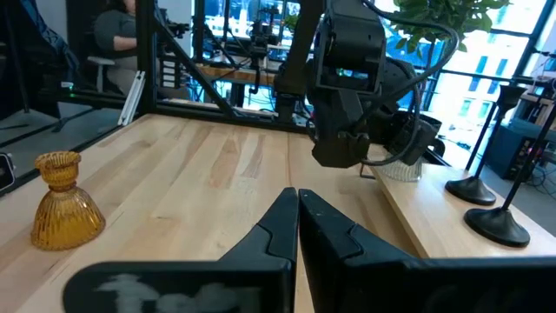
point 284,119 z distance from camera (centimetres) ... 77.4
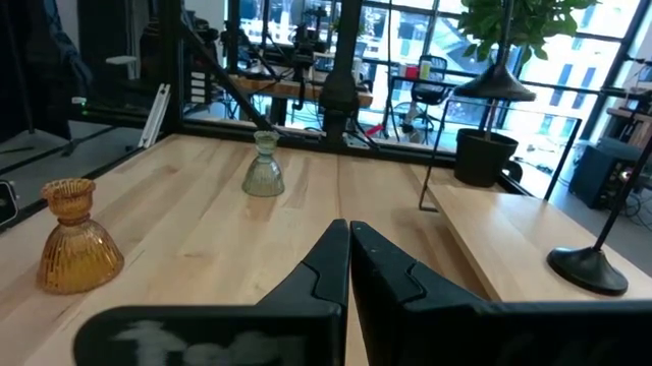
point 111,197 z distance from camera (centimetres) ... 45.9
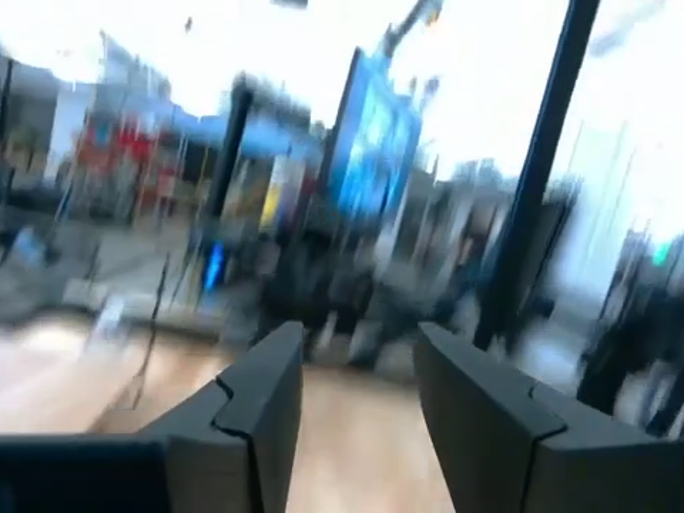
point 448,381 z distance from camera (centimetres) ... 8.6
